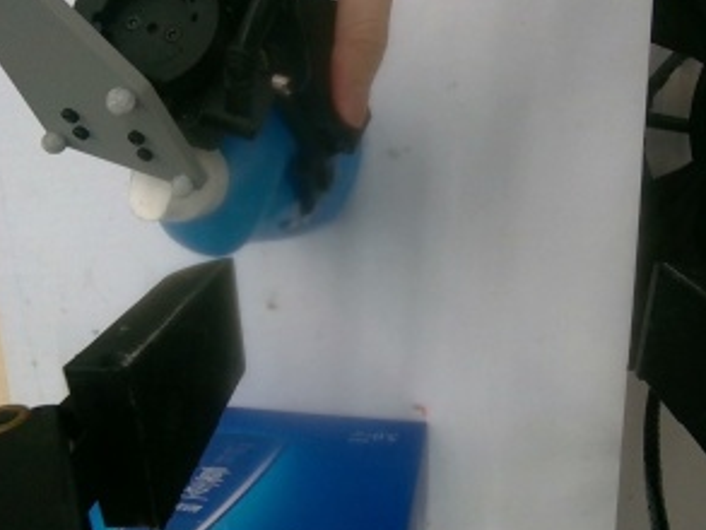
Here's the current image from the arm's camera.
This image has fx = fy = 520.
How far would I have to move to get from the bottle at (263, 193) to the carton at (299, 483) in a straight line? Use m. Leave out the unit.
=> 0.194
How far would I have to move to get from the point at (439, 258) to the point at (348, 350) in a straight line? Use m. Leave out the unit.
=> 0.098
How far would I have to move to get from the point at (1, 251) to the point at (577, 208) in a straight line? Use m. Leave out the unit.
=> 0.451
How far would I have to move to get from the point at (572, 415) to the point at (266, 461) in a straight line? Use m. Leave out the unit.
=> 0.217
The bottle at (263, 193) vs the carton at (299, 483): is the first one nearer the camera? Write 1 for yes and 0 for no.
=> 1
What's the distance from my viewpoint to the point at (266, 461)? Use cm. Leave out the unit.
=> 34.4
